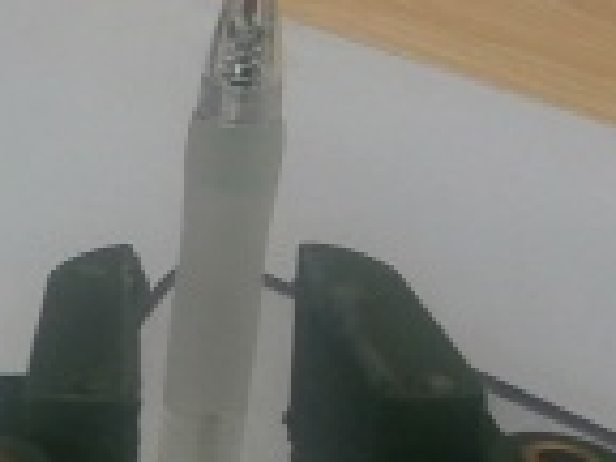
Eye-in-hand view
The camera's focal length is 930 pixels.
pixel column 579, row 275 vs pixel column 6, row 126 nearer: pixel column 579, row 275
direct distance pixel column 177, row 40–pixel column 378, row 250: 0.112 m
dist pixel column 314, row 207 to pixel column 160, row 177: 0.047 m
closer one (pixel column 160, row 177, pixel column 438, row 62): pixel column 160, row 177
pixel column 314, row 207 camera distance: 0.270 m
pixel column 177, row 40 camera depth: 0.319 m
distance from camera to pixel column 378, row 250: 0.259 m
